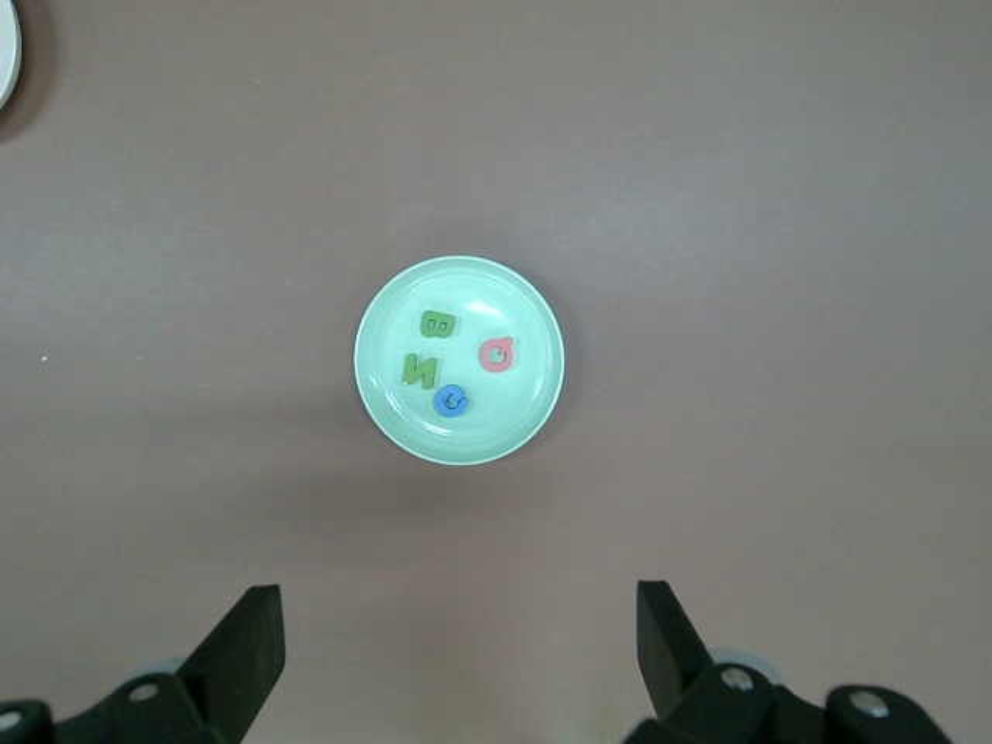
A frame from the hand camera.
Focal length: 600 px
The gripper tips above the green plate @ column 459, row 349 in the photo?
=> No.
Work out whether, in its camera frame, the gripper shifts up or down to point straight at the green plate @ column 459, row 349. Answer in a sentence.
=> In the camera picture, the vertical way to aim at the green plate is up.
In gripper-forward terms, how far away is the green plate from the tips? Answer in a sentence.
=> Along the tool axis, the green plate sits beyond the tool tip by 428 mm.
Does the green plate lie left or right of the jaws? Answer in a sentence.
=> The side of the gripper that the green plate is on is the left.
